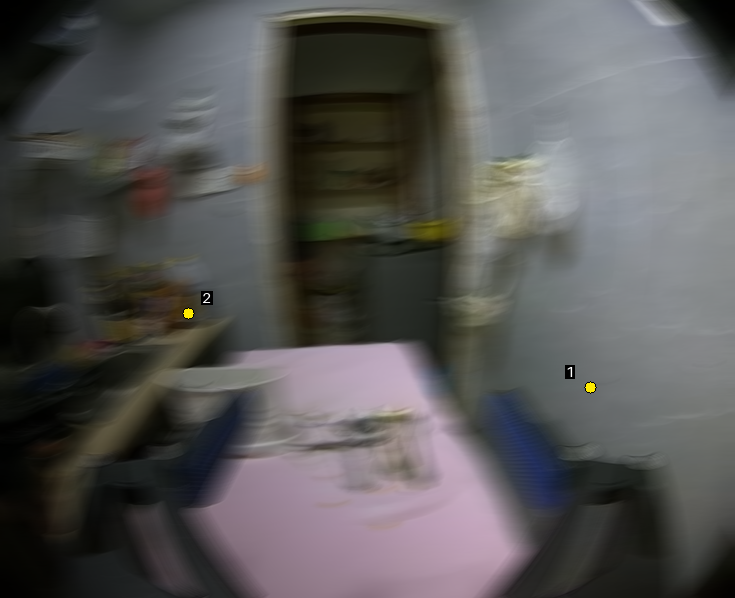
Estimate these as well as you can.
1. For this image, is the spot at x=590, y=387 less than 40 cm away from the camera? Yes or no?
No
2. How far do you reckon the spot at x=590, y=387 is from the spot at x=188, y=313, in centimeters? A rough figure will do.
126
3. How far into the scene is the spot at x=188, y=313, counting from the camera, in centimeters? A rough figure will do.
85
